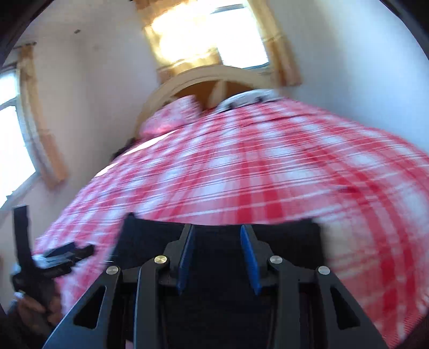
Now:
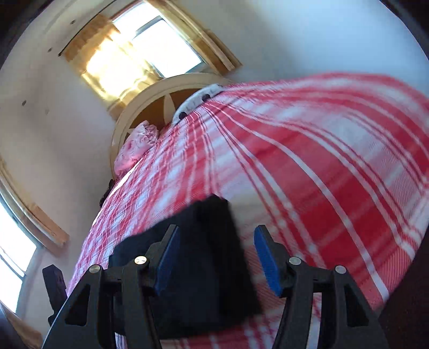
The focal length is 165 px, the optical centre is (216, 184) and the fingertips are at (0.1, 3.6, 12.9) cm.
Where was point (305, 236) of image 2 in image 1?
[378, 282]
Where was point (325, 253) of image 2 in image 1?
[385, 299]
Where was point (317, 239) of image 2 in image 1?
[384, 286]
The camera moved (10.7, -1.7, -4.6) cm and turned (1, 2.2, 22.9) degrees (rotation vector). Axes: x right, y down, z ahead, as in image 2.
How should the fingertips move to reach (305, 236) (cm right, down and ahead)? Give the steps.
In image 1: (378, 282)
Lens distortion: too large to triangulate
Depth ≈ 13.2 cm
Right of the camera ≈ 8.3 cm
Down from the camera ≈ 4.8 cm
Offset = (right, down, depth) − fingertips = (8.3, 4.8, 13.2) − (0.1, 3.6, 12.9) = (8.2, 1.2, 0.3) cm
Would closing now pinch that exact spot? no
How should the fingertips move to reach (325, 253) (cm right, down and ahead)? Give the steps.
In image 1: (385, 299)
Lens distortion: too large to triangulate
Depth ≈ 11.3 cm
Right of the camera ≈ 9.6 cm
Down from the camera ≈ 6.0 cm
Offset = (right, down, depth) − fingertips = (9.6, 6.0, 11.3) − (0.1, 3.6, 12.9) = (9.5, 2.4, -1.6) cm
Would closing now pinch that exact spot? no
